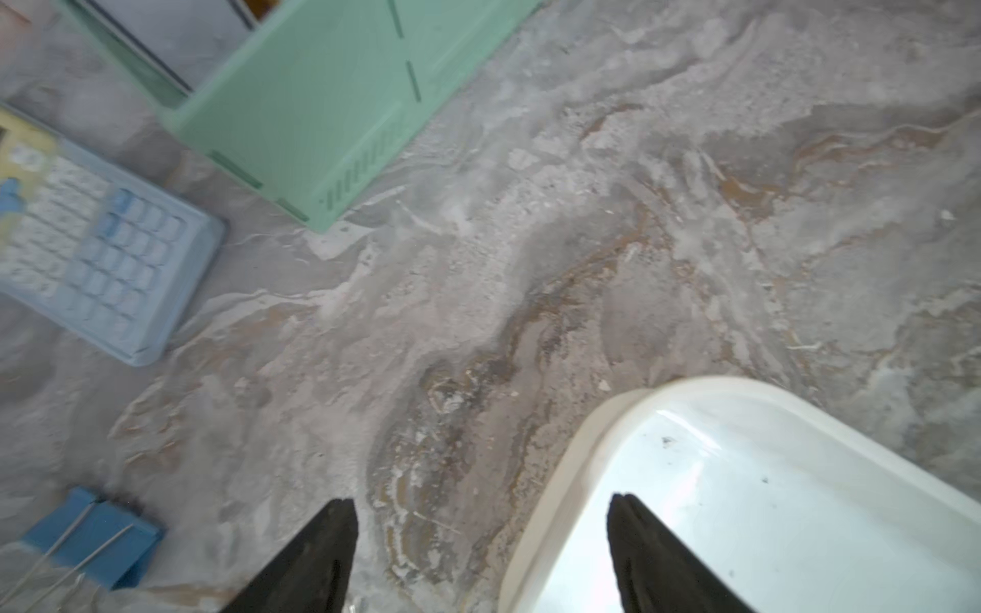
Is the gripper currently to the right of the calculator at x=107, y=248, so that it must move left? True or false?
True

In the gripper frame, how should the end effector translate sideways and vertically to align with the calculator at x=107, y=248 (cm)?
18.5 centimeters left; 3.9 centimeters up.

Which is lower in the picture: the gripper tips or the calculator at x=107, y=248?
The gripper tips.

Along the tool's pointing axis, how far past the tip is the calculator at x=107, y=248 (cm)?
10.3 centimeters forward.

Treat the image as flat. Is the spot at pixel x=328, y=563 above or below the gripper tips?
Below.

